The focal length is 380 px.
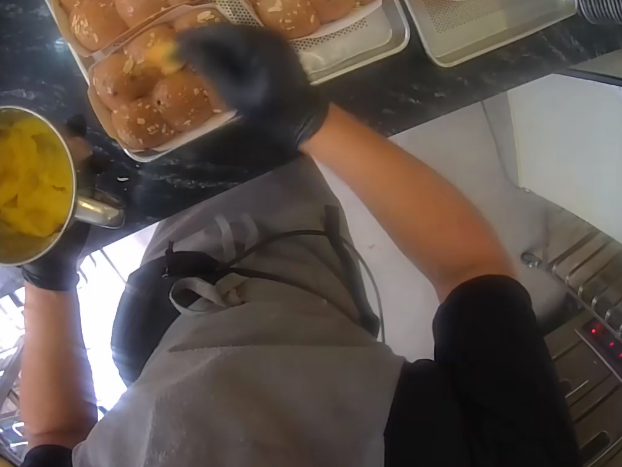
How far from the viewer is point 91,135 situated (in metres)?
0.417

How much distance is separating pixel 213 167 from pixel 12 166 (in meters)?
0.261

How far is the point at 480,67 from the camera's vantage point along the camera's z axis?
50.4 cm

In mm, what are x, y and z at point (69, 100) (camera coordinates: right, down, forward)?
(-305, -177, 396)

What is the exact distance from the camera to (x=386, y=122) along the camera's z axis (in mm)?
513

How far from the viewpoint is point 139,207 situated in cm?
48.1

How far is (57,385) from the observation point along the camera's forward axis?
0.327 meters

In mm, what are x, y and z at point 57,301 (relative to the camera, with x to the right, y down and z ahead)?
(-263, 74, 328)

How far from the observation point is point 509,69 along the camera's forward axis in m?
0.518

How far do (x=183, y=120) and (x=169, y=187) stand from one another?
119mm

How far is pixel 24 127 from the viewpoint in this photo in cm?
25.7

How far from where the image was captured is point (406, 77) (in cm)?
49.2

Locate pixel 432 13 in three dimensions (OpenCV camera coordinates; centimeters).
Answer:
(19.4, -30.9, 46.2)

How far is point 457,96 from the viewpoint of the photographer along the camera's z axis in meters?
0.527
